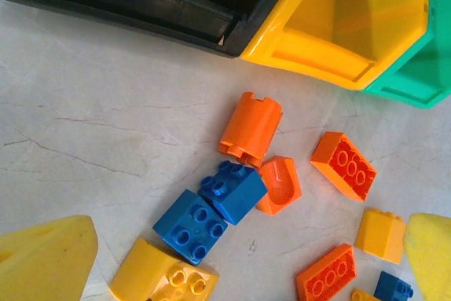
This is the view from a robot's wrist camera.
> Suppose someone pokes the blue square brick at (x=391, y=289) so it slides left in the picture; does it go toward the centre or away from the centre of the frame?
toward the centre
> If you crop this photo a little at a time from the bottom edge, which of the yellow lego at (x=381, y=231) or the blue square brick at (x=391, y=289) gets cut off first?
the blue square brick
> Which half of the photo should I crop off to remove the yellow lego at (x=381, y=231), left or right?
right
